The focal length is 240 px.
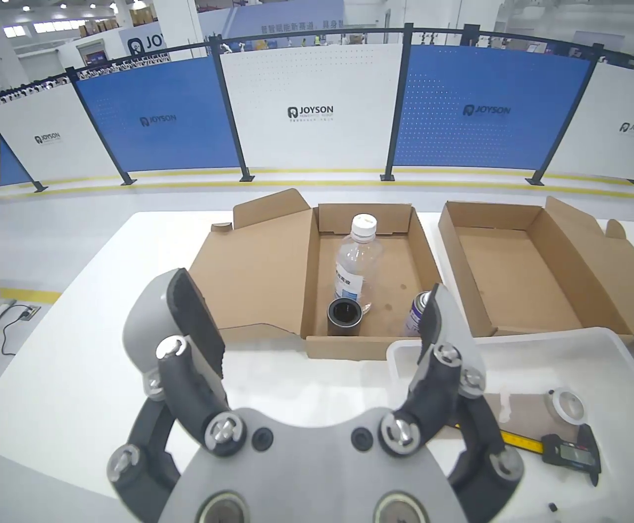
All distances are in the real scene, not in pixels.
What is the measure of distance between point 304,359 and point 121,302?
395 millimetres

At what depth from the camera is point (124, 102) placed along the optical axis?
2.080 metres

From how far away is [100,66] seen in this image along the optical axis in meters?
1.853

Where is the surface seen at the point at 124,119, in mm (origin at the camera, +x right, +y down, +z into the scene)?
(-1855, -1501, 2200)

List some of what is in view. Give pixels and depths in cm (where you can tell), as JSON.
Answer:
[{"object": "clear bottle", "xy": [357, 270]}, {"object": "spray can", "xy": [412, 317]}, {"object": "black cylinder", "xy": [342, 320], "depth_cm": 35.2}, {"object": "clear plastic tub", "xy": [546, 338]}]

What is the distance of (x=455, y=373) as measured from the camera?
0.076 m

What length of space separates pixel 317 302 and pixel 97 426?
0.379 metres

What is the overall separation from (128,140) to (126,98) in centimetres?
44.4

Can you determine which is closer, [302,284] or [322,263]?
[302,284]

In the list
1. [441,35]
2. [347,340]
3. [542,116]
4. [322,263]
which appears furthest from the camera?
[542,116]

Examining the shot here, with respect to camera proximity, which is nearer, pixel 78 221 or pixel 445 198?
pixel 445 198

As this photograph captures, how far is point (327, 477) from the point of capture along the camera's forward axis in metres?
0.053

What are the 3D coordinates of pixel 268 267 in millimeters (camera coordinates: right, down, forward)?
(-80, -7, 436)

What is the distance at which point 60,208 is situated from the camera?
94.65 inches

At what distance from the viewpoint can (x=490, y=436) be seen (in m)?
0.069

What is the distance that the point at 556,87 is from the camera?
1.632 m

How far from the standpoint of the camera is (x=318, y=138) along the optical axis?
2203 mm

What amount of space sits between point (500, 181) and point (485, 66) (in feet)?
3.215
